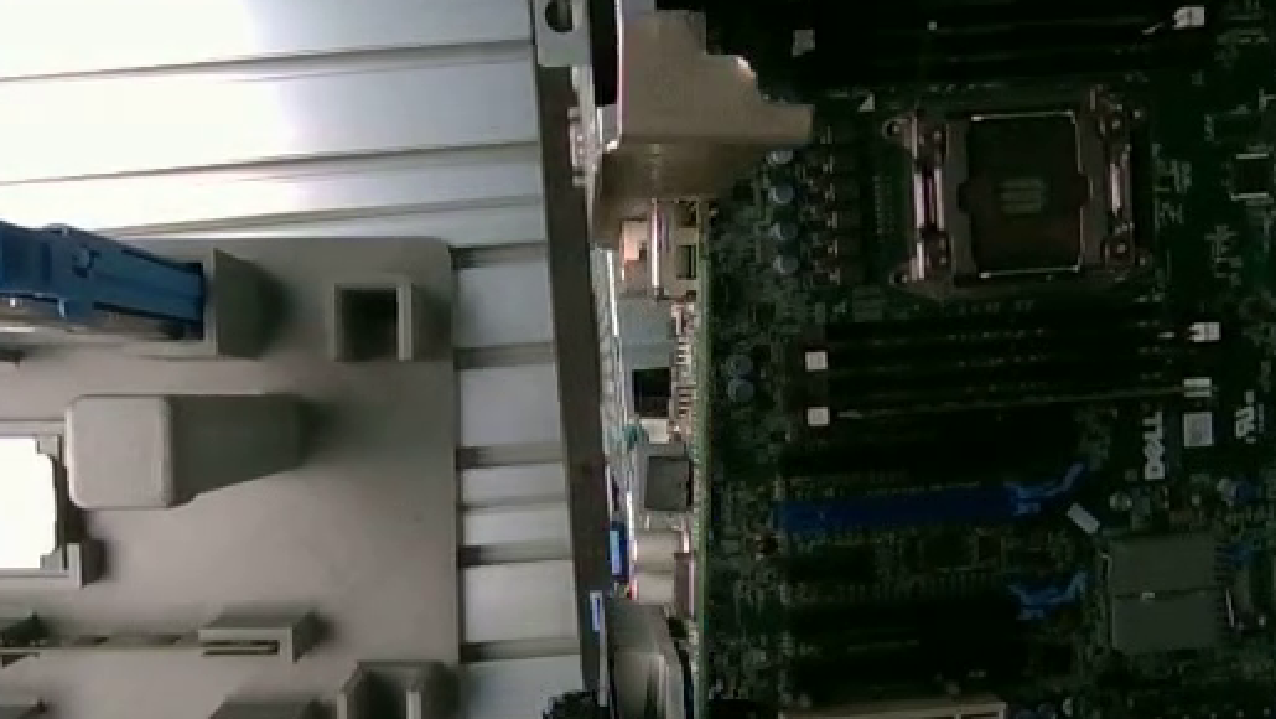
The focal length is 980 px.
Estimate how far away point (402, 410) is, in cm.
38.6
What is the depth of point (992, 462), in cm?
37.7
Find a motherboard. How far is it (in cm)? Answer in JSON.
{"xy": [1049, 415], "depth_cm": 37.6}
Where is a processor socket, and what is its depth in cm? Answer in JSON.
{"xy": [1022, 182], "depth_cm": 36.6}
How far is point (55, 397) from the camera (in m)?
0.383
